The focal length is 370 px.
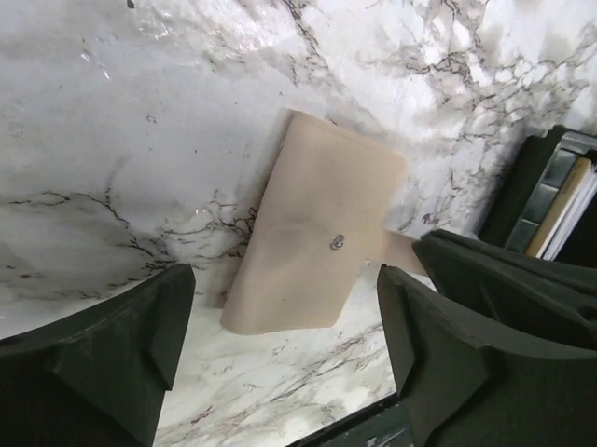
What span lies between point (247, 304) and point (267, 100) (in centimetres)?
9.4

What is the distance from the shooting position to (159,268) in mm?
153

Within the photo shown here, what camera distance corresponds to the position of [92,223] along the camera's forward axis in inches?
5.05

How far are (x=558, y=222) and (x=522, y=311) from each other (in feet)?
0.567

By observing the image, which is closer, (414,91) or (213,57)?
(213,57)

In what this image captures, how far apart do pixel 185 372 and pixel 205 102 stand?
0.136 metres

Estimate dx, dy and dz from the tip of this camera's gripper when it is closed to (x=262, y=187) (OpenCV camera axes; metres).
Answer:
(-0.011, -0.037, 0.017)

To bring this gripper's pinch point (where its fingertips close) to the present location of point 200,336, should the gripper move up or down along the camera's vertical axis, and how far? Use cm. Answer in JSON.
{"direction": "down", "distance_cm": 3.6}

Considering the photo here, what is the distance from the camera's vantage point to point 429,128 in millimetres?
223

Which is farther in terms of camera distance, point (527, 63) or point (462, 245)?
point (527, 63)

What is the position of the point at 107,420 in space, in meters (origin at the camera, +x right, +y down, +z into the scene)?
(-0.046, 0.045, 0.085)

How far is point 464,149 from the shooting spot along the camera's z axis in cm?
25.9

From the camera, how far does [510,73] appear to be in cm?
25.2

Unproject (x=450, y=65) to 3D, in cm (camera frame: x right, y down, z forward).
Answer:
(8.5, -9.4, 20.8)

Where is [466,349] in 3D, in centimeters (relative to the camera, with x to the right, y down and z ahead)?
(3.4, 2.5, 7.5)

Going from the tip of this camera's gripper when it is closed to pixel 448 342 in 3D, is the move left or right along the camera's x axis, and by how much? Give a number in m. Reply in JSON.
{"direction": "right", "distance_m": 0.041}

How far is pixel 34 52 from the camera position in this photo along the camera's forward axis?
99mm

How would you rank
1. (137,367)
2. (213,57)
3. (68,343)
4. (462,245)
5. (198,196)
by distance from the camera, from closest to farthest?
(68,343)
(137,367)
(213,57)
(198,196)
(462,245)

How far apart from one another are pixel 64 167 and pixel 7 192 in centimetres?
1.7

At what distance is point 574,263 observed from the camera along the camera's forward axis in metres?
0.327

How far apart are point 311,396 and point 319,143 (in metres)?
0.211

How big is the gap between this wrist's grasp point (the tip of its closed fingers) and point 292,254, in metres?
0.029

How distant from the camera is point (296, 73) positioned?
5.91 inches

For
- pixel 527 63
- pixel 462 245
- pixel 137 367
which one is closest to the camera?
pixel 137 367

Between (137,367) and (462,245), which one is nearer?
(137,367)

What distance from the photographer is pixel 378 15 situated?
0.162 meters
